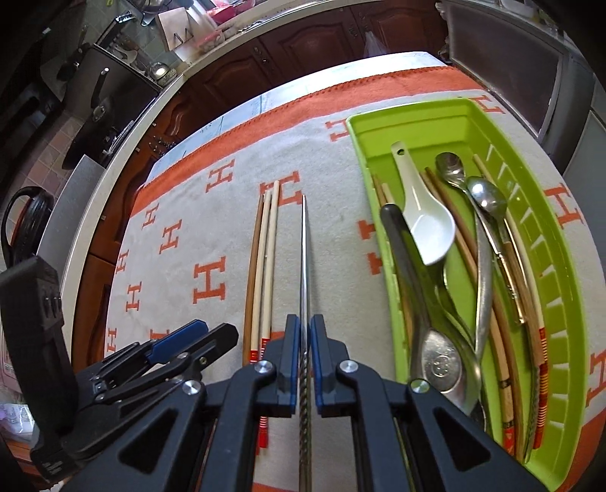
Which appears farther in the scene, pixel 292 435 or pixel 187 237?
pixel 187 237

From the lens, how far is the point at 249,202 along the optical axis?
235mm

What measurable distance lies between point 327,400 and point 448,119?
22.0cm

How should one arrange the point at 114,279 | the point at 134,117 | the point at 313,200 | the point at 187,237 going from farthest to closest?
the point at 134,117 → the point at 114,279 → the point at 187,237 → the point at 313,200

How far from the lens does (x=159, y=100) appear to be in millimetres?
531

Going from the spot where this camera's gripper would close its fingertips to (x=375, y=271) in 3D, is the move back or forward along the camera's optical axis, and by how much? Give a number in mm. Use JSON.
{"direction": "forward", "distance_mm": 28}

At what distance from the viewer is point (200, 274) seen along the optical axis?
0.747 feet

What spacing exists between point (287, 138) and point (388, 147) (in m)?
0.131

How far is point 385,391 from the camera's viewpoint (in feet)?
0.213

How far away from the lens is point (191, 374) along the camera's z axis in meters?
0.109

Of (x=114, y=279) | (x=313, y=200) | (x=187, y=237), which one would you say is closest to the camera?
(x=313, y=200)

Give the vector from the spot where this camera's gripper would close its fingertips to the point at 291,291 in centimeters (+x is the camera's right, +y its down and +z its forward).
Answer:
(-1.1, -1.3, 4.8)

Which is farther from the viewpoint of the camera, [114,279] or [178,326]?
[114,279]

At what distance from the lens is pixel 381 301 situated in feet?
0.483

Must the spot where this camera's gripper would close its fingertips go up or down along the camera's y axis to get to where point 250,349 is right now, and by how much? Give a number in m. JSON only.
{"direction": "down", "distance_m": 0.034}

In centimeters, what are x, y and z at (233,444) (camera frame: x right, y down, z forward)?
(-1.8, 4.7, 4.3)

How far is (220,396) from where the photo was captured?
6.8cm

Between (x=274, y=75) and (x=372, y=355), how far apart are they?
1.018 m

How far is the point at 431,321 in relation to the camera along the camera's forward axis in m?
0.115

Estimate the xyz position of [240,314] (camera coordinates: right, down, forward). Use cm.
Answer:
(-5.4, 4.5, 18.9)

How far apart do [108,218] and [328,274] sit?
557 millimetres

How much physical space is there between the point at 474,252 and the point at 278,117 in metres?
0.297

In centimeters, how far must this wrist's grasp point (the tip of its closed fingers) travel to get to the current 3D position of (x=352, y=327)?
3.8

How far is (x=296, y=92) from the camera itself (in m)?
0.309

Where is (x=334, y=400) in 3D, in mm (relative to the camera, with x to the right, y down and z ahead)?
(10, 47, 67)

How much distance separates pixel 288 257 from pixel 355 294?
6.4cm

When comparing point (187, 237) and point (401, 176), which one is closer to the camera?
point (401, 176)
